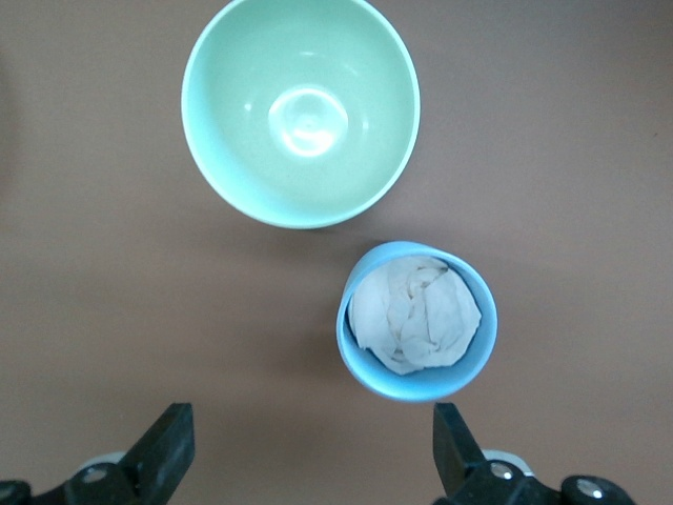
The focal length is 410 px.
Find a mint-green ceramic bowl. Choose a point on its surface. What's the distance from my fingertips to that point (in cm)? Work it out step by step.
Where the fingertips would meet: pixel (314, 411), depth ≈ 16.4 cm
Mint-green ceramic bowl: pixel (302, 100), depth ≈ 26.7 cm
Ahead = object depth - fingertip depth = 26.7 - 16.4 = 10.3 cm
Right of the fingertips ≈ -1.4 cm
Down from the fingertips ≈ -16.5 cm
Distance = sqrt(ahead^2 + right^2 + down^2) = sqrt(10.3^2 + (-1.4)^2 + (-16.5)^2) = 19.5 cm
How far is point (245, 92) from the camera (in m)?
0.257
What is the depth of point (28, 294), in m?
0.304
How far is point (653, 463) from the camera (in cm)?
32.3
